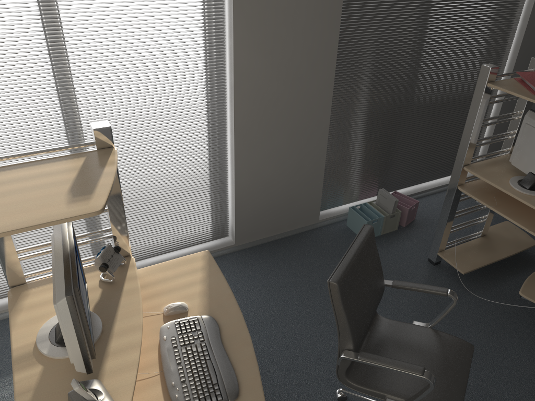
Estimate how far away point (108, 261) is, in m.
2.066
